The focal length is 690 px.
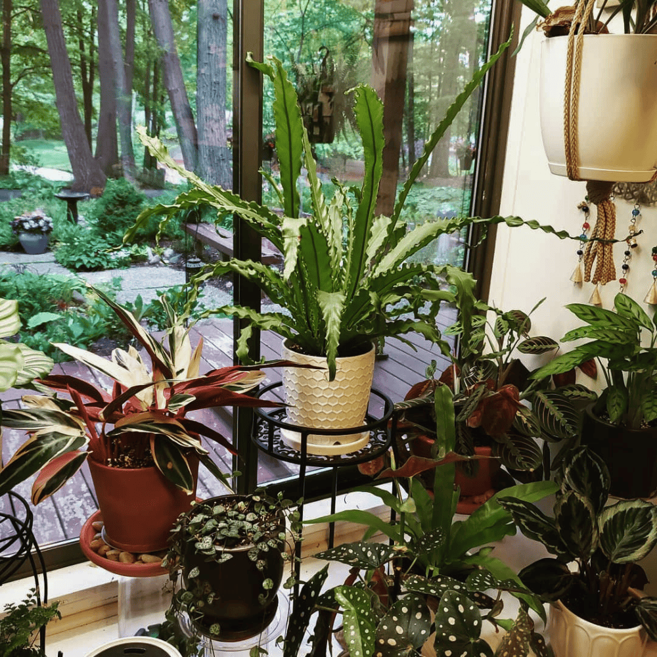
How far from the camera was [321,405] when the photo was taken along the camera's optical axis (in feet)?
4.73

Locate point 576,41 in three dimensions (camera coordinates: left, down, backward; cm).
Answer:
(-48, -55, -133)

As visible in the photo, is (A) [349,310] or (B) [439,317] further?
(B) [439,317]

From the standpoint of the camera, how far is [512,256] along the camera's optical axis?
213 centimetres

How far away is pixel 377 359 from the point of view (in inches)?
83.5

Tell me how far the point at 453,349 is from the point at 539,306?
363mm

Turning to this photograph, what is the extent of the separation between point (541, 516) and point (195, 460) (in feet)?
2.48

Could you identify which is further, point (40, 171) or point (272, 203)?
point (272, 203)

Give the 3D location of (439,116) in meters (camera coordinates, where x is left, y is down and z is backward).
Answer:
(-0.33, -0.63, -2.04)

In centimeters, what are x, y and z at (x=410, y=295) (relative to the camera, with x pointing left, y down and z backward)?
(-17, -7, -148)

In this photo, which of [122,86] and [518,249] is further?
[518,249]

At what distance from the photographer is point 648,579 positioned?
1.77m

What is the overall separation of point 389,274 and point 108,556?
0.78 m

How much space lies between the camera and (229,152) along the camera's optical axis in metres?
1.71

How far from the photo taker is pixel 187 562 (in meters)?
1.27

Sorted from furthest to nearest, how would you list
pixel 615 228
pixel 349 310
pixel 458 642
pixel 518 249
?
pixel 518 249
pixel 615 228
pixel 349 310
pixel 458 642

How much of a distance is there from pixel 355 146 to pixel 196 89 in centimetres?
47

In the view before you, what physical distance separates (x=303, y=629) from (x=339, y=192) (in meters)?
0.94

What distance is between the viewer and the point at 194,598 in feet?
4.19

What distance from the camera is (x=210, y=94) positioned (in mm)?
1649

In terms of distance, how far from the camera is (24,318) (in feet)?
5.06

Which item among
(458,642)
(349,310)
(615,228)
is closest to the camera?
(458,642)

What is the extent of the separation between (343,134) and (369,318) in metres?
0.63
